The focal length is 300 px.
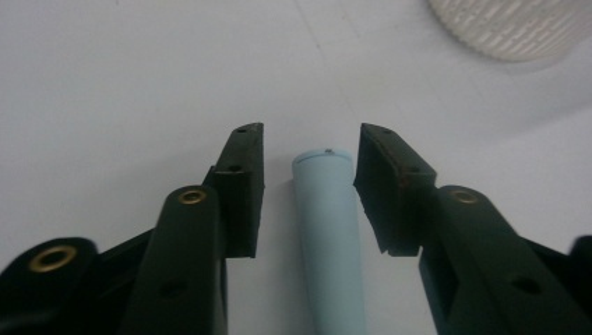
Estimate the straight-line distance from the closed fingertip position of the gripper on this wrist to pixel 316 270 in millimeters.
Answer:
56

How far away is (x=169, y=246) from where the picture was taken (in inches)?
2.41

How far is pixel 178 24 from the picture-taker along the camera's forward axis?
0.191m

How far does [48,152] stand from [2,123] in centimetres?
3.0

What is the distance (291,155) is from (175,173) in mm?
63

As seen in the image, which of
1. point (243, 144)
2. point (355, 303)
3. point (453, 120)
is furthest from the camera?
point (453, 120)

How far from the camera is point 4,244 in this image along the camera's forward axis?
0.140 metres

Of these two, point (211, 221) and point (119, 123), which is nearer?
point (211, 221)

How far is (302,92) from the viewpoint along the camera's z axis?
0.186 metres

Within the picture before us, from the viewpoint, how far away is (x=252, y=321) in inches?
5.64

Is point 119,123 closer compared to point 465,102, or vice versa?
point 119,123

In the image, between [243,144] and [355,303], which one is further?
[355,303]

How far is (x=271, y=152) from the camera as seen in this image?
0.171 meters

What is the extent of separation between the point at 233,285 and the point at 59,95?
14.2cm

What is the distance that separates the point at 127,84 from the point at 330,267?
0.151 m

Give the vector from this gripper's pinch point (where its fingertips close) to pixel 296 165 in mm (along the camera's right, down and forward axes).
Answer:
(-5, 3, 39)

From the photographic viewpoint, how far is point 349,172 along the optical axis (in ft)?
0.485

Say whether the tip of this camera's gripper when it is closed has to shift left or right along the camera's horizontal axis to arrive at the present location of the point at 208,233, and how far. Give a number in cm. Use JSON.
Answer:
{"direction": "left", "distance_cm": 2.3}

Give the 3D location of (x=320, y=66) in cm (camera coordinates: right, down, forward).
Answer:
(1.5, -6.5, 19.4)

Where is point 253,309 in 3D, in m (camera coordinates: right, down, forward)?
(-0.021, 0.068, 0.145)

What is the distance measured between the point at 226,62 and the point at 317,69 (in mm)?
57

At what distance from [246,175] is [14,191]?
0.142 metres

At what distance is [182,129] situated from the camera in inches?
6.67

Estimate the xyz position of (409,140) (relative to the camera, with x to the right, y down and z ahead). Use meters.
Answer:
(0.069, -0.017, 0.185)

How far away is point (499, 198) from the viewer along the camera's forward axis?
0.180 metres

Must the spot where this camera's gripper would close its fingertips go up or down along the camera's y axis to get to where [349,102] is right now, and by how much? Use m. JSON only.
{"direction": "up", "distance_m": 0.036}

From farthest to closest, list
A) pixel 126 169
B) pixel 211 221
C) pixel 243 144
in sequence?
pixel 126 169
pixel 243 144
pixel 211 221
